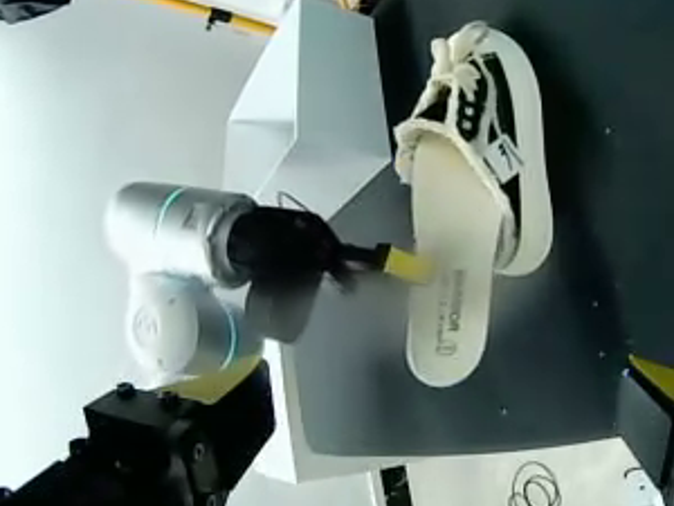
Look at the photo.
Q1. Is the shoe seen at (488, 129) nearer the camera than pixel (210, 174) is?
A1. yes

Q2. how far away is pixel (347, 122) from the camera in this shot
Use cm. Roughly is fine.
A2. 62

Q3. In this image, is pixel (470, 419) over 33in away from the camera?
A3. no

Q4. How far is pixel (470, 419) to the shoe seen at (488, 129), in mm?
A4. 292

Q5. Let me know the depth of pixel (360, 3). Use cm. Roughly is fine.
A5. 222

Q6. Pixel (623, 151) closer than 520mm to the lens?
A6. yes

